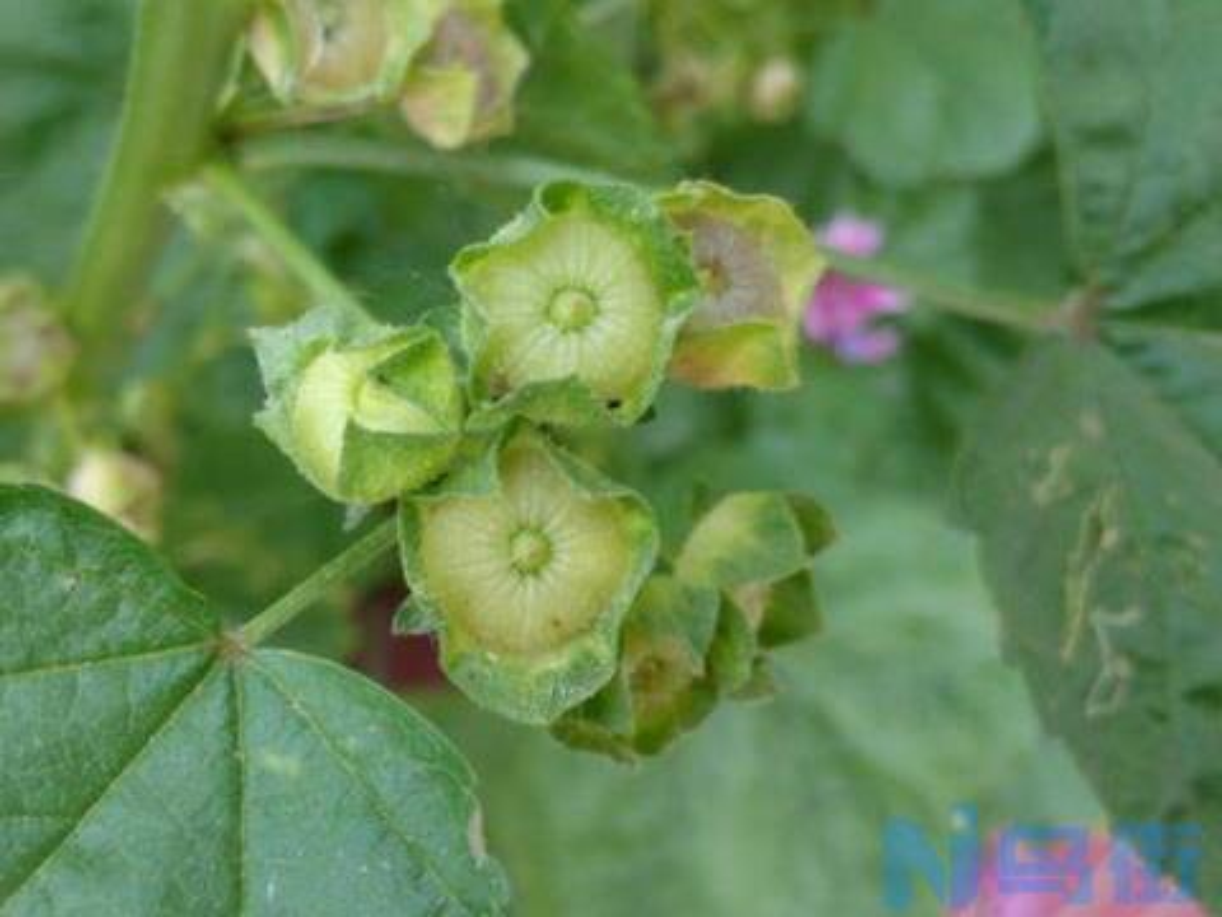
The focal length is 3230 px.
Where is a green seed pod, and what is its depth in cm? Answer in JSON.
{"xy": [528, 574], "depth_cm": 13.3}
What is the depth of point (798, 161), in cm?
26.8
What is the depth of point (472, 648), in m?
0.133
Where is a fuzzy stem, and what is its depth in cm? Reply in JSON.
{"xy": [281, 240], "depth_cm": 15.0}
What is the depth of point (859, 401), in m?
0.261
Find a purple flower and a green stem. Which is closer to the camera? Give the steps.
Purple flower: at (854, 299), depth ~ 25.0 cm
Green stem: at (403, 161), depth ~ 17.1 cm
Depths: 17.1 < 25.0
Closer: green stem
